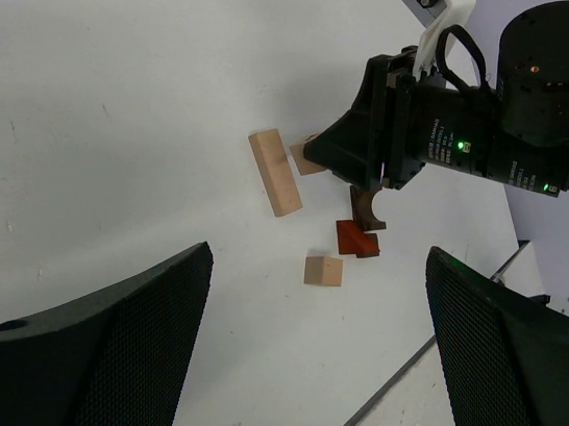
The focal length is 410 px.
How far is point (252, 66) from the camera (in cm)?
43.9
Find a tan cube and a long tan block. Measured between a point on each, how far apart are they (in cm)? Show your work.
Tan cube: at (323, 270), depth ~ 43.3 cm
Long tan block: at (267, 147), depth ~ 42.0 cm
Offset across the image ~ 14.1 cm
Depth offset = 43.3 - 42.0 = 1.3 cm
Straight-line distance = sqrt(offset across the image**2 + depth offset**2) = sqrt(14.1**2 + 1.3**2) = 14.2 cm
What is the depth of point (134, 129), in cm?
34.2
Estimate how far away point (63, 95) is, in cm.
30.8
